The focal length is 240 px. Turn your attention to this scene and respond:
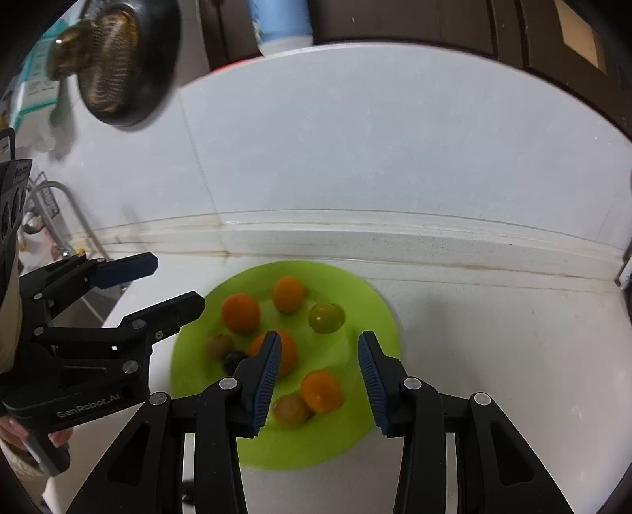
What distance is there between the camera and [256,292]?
10.31 inches

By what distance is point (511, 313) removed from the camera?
0.685ft

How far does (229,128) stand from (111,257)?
1.436 ft

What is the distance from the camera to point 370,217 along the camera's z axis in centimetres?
27.0

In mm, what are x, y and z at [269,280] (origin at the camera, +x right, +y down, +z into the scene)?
(-56, 9, 268)

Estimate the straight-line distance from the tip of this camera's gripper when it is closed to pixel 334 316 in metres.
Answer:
0.089

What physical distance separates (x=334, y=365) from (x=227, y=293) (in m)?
0.143

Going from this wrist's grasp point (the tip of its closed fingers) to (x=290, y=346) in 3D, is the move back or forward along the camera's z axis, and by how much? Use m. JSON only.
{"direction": "forward", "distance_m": 0.061}

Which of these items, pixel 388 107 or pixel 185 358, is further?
pixel 185 358

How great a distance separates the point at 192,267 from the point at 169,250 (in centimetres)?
8.5

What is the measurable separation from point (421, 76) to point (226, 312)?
284mm

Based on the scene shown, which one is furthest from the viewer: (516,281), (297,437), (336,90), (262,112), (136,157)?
(136,157)

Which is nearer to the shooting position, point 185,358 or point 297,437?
point 297,437

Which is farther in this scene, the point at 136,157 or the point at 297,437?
the point at 136,157

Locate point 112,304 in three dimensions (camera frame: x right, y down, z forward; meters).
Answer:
(-0.368, 0.057, 0.312)

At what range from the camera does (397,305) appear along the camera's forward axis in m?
0.243

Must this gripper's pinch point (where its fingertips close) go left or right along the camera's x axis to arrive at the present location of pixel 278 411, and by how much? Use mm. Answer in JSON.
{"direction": "left", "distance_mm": 31}

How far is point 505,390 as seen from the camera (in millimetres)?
154

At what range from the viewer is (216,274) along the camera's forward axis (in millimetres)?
313

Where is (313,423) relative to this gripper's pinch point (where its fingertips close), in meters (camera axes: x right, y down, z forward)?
(-0.006, 0.078, 0.029)

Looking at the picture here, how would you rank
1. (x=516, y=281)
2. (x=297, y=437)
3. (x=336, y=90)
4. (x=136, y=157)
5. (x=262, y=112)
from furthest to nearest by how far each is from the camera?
1. (x=136, y=157)
2. (x=516, y=281)
3. (x=262, y=112)
4. (x=336, y=90)
5. (x=297, y=437)

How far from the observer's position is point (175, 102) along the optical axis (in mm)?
196

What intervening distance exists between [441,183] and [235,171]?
0.232m

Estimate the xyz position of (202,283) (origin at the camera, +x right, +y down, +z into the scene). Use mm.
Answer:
(-159, 16, 303)

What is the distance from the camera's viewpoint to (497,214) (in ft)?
0.728

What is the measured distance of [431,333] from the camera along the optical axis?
0.698 ft

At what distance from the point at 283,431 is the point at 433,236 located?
24.5 centimetres
